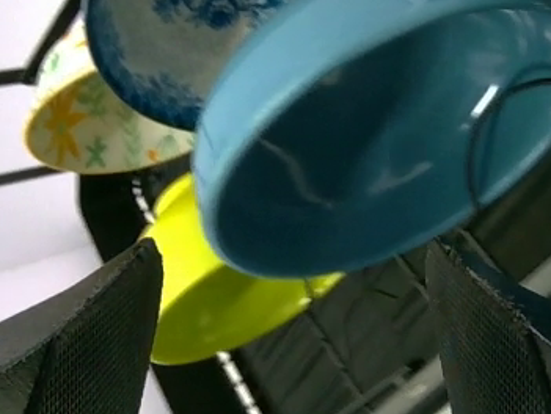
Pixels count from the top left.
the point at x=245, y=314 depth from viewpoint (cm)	31
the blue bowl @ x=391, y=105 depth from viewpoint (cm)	21
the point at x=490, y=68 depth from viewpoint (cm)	19
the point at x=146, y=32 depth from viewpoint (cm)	23
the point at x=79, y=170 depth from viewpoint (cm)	36
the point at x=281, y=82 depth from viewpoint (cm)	13
